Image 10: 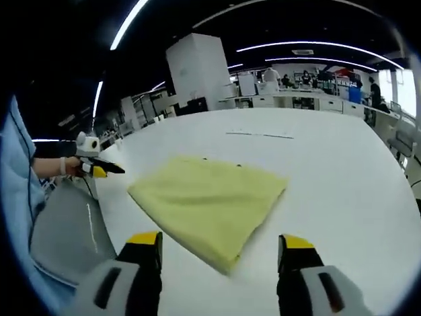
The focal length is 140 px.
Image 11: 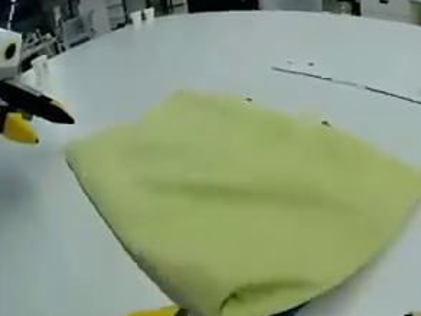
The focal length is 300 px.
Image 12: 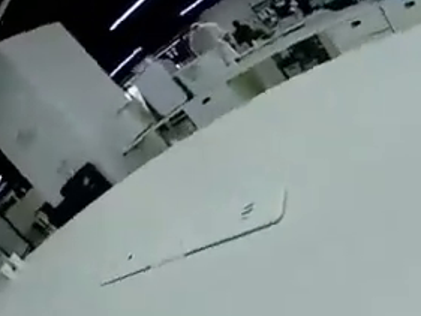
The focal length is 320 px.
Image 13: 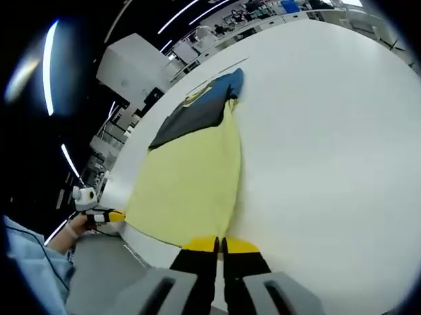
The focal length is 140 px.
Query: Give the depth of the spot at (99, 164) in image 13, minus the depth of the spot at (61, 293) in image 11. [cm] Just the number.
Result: 423.1
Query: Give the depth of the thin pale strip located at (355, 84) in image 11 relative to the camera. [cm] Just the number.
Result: 39.0
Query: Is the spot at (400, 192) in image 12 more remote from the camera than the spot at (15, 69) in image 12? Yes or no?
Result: no
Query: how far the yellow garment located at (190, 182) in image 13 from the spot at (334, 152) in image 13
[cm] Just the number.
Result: 17.5
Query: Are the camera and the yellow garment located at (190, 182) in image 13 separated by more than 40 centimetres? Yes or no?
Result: no
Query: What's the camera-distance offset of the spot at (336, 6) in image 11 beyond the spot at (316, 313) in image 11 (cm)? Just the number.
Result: 288.8
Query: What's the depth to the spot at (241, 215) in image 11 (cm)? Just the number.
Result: 22.4
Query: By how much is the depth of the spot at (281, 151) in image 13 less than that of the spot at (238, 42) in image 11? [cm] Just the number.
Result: 58.2
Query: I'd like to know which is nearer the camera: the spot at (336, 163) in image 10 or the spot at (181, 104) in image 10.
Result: spot at (336, 163) in image 10
